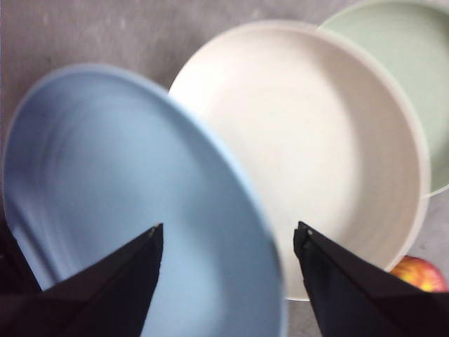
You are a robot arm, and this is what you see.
Question: How far is the apple @ (414, 270) laterally from where the fingertips are?
Answer: right: 7.1 inches

Question: For alignment with the green plate @ (404, 34), is a left correction of the hand required? (Y/N)
Answer: N

Question: In the wrist-mounted camera's frame, is an up or a down shift needed to point at the apple @ (414, 270)?
Answer: down

Question: In the wrist view, how should the gripper be shifted to sit in line with the blue plate @ (108, 161)?
Answer: left: 2.9 inches / up: 0.3 inches

Question: Vertically, in the tool's frame, how far is it from the tool tip's line to the green plate @ (404, 34)?
Answer: up: 3.4 inches

Question: Please estimate how far the apple @ (414, 270) lies ahead of the gripper tips along its pointing axis.
Answer: 5.7 inches

Question: How far must the jaws travel forward to reach the level of the blue plate @ (108, 161)?
Answer: 2.8 inches

